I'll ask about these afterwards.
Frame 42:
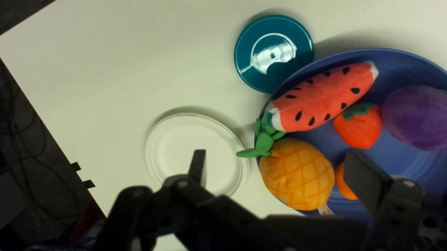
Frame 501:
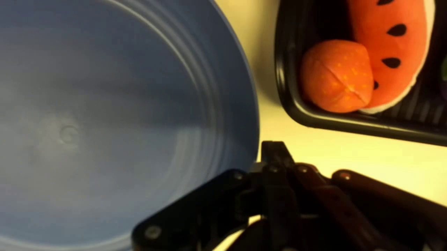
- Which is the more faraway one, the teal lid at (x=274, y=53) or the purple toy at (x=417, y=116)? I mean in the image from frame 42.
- My answer is the teal lid.
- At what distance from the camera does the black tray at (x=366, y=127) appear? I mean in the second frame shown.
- Its depth is about 20.6 cm.
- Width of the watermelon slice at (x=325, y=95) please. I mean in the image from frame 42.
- Probably around 5.3 cm.
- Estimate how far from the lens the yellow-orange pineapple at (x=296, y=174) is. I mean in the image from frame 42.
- It's about 30.1 cm away.
